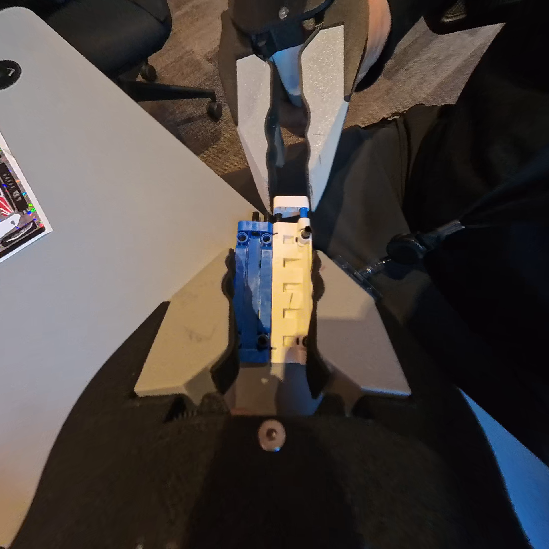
In the depth comparison of the spot at x=117, y=141 and the spot at x=395, y=167, the closer one is the spot at x=117, y=141.
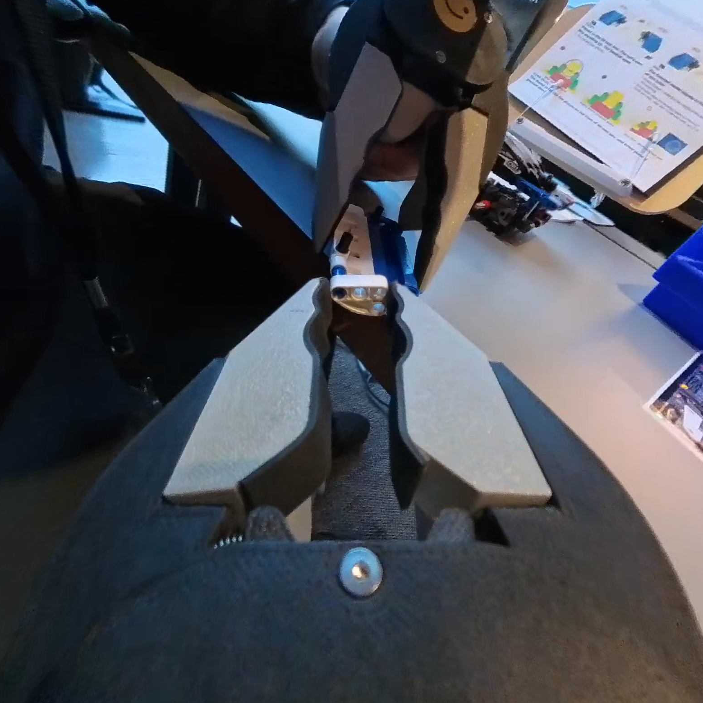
In the depth comparison of the spot at x=48, y=199 and the spot at x=516, y=264, the closer one is the spot at x=48, y=199.
